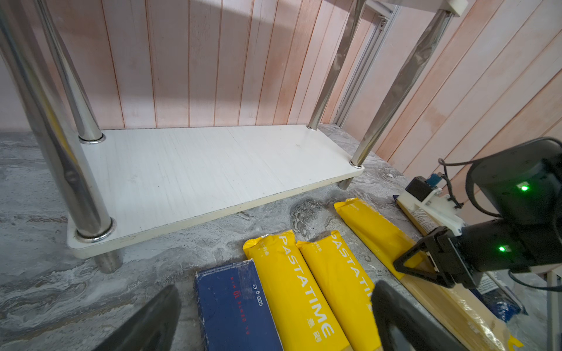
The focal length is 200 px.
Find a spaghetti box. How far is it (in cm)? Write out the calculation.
Position in the image: (235, 313)
Opposite edges: (199, 318), (267, 304)
Size in the image = √((267 − 199)² + (318 − 304)²) = 69 px
Physical size ≈ 6.9 cm
Distance = focal length × physical size ÷ size in the image = 200 × 6.9 ÷ 69 = 20.0 cm
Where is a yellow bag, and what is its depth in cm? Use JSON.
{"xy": [307, 324], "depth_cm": 22.1}
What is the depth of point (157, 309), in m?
0.076
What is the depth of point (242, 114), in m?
0.610
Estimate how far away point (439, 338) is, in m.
0.061
